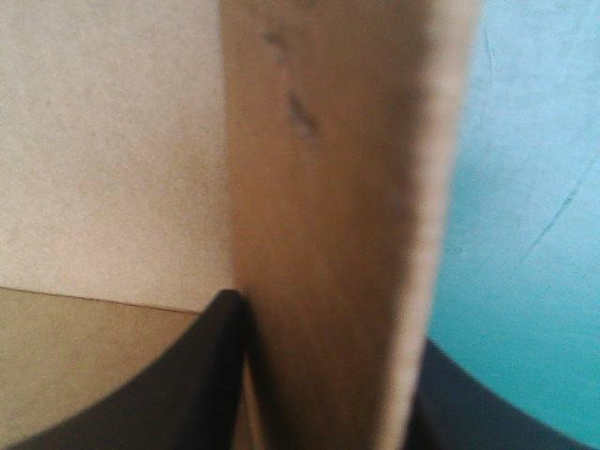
The camera is separated from the point at (234, 320) by 10.3 centimetres.
Seen from the camera, the point at (159, 142) lies at a depth of 15.1 centimetres.
The range from the camera to the point at (454, 255) is 15.4 centimetres.
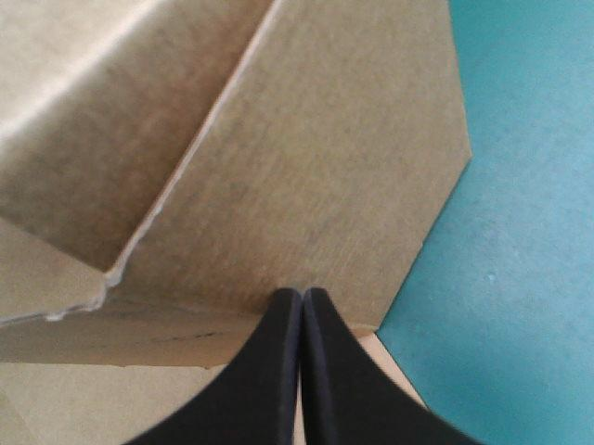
The camera is separated from the point at (239, 100) by 8.3 centimetres.
Seen from the camera, the point at (406, 335) lies at a depth of 22.6 centimetres.
The range from the camera to the point at (381, 407) is 6.9 centimetres.
